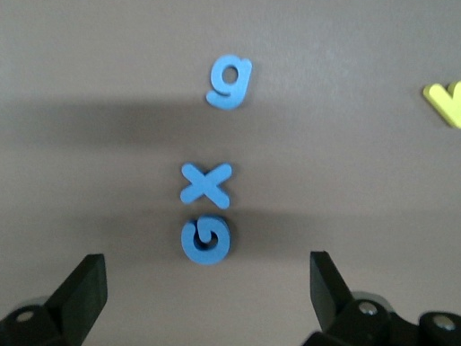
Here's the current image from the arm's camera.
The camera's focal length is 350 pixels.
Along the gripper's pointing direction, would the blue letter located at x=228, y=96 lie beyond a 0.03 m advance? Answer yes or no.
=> yes
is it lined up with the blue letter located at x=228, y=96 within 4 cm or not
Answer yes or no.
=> no
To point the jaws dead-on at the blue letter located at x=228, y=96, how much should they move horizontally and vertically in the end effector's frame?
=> right by 0.009 m / up by 0.075 m
